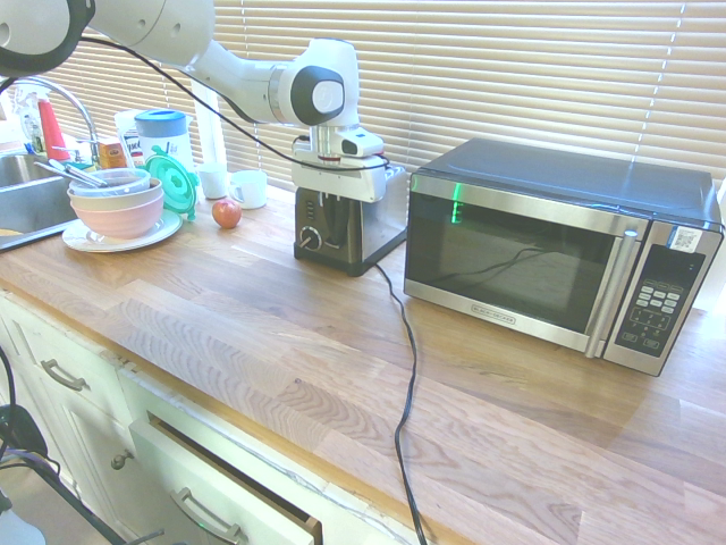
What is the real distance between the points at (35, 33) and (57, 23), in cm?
1.8
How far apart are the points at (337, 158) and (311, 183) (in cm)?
9.0
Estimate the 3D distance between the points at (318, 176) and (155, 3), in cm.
40.9
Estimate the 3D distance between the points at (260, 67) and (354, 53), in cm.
15.0
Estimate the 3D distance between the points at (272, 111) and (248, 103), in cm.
4.7
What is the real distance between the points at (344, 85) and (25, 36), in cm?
43.6
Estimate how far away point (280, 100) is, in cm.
65.6
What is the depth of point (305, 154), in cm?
82.6
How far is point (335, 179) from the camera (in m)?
0.803
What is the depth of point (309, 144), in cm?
83.1
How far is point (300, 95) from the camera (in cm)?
64.2
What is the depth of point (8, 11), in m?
0.317
